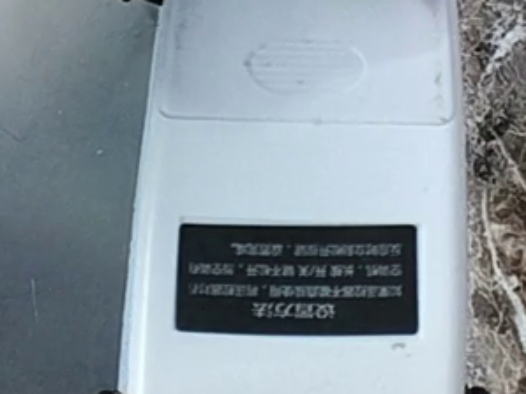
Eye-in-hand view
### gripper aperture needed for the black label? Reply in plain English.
Around 0.017 meters, I'd say.

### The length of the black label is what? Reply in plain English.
Estimated 0.036 meters.

